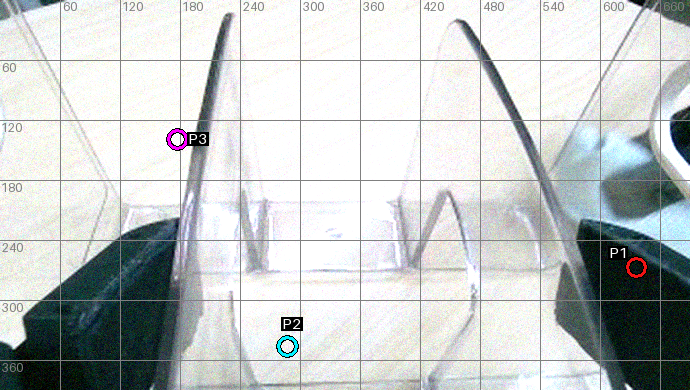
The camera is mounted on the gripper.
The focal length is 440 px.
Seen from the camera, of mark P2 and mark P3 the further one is mark P3.
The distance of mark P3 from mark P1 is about 10.6 inches.
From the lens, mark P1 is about 3.0 inches away.
